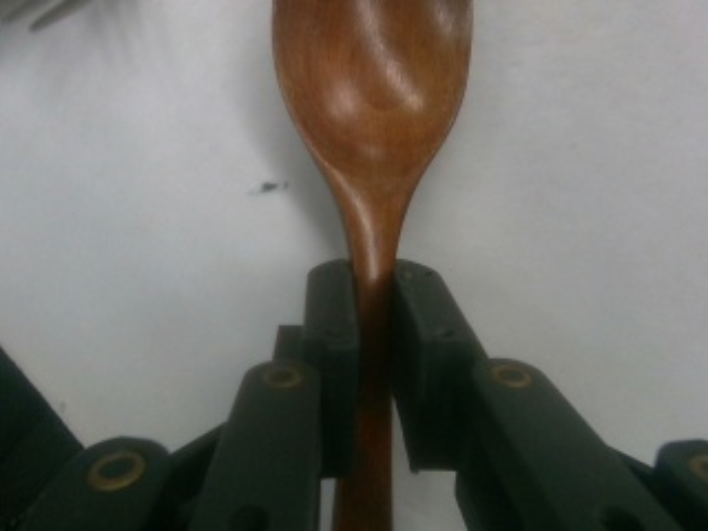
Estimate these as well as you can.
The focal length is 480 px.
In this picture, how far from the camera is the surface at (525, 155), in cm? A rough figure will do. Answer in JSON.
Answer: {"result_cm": 12}
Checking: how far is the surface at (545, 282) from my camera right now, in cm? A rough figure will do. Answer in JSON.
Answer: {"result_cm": 12}
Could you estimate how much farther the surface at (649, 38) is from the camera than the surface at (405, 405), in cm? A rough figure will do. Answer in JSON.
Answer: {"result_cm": 5}
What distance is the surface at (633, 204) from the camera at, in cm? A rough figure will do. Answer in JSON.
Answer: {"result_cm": 13}
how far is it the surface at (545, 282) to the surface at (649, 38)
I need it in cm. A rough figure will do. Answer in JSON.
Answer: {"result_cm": 7}
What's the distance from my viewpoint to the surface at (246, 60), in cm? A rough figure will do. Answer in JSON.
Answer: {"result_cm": 12}
